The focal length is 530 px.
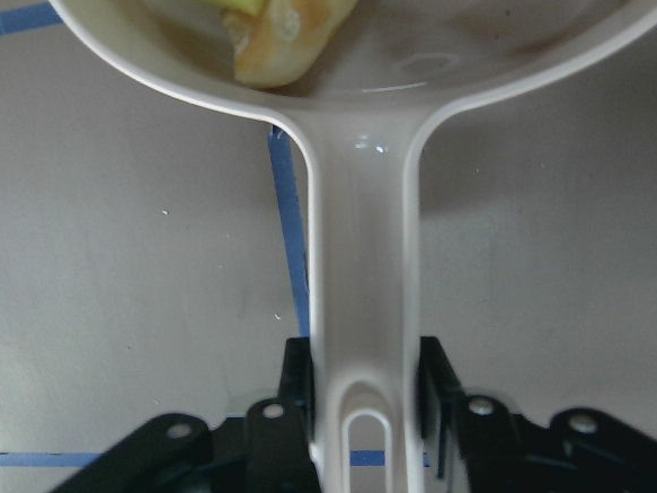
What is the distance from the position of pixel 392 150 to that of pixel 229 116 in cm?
10.4

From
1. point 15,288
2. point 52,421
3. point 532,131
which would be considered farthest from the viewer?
point 52,421

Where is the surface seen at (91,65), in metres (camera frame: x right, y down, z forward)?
(-0.106, -0.081, 0.235)

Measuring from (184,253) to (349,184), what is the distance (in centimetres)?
12.9

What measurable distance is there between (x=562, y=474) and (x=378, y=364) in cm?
6.3

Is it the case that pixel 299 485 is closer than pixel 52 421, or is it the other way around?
pixel 299 485

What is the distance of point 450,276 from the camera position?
0.807 ft

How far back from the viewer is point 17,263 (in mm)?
275

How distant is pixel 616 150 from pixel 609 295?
0.065 m

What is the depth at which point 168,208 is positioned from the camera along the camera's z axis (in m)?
0.253

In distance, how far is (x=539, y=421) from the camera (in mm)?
264

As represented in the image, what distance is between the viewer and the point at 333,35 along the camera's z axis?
8.01 inches

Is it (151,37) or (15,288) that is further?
(15,288)

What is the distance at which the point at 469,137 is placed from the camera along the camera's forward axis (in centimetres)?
22.4

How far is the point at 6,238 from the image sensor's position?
271 mm

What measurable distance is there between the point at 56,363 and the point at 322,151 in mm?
221

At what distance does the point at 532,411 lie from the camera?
26.3 centimetres

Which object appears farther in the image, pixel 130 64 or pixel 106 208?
pixel 106 208

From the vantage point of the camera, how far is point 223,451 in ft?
0.345

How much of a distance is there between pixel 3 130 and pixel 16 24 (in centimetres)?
4.9

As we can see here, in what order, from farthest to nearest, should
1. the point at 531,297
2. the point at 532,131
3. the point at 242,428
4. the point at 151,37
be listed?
the point at 531,297, the point at 532,131, the point at 151,37, the point at 242,428

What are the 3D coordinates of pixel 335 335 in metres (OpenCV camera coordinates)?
(0.002, 0.026, 0.156)

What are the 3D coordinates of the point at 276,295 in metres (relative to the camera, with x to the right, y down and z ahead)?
(-0.026, 0.024, 0.261)
